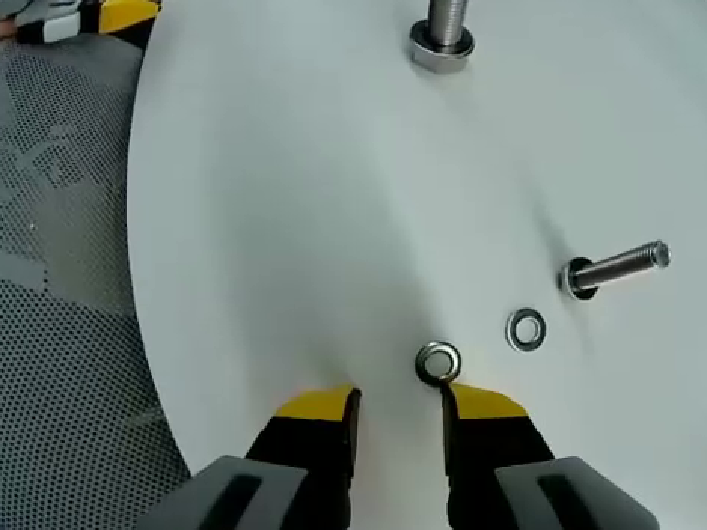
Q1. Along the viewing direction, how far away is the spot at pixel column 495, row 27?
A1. 6.2 in

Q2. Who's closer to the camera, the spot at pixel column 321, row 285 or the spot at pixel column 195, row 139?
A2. the spot at pixel column 321, row 285

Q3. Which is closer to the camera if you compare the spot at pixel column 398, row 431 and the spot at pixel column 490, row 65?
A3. the spot at pixel column 398, row 431

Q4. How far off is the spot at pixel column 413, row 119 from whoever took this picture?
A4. 5.8 in

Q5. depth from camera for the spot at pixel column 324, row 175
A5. 5.8 in

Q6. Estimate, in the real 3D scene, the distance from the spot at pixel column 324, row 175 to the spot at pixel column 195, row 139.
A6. 3.5 in

